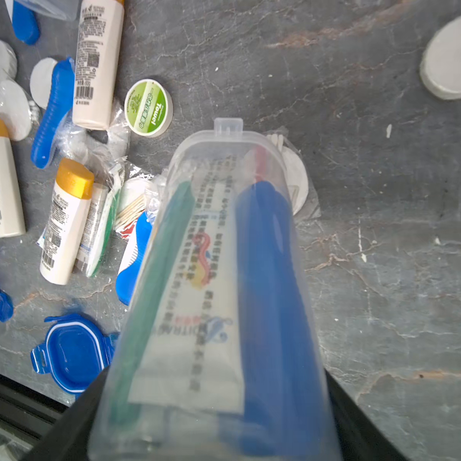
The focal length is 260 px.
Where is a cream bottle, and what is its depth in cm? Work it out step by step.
Pixel: (102, 52)
Endpoints: (75, 61), (117, 65)
Size in the image = sqrt((117 - 75)^2 + (65 - 61)^2) = 42 px
True size: about 3.6 cm
Distance from the camera = focal length * true size / size in the image = 260 * 3.6 / 42 = 22.3 cm
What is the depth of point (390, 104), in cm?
18.8
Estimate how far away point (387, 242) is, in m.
0.196
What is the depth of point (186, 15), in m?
0.226
